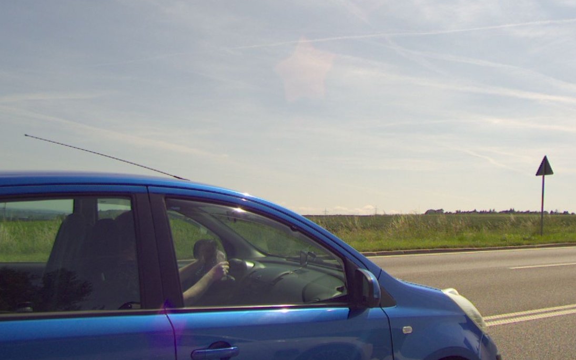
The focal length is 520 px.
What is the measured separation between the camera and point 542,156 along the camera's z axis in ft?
67.5

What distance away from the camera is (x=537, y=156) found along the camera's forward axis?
20647 mm

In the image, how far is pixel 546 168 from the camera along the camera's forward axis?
20.2 meters

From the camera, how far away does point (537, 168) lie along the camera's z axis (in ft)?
67.6
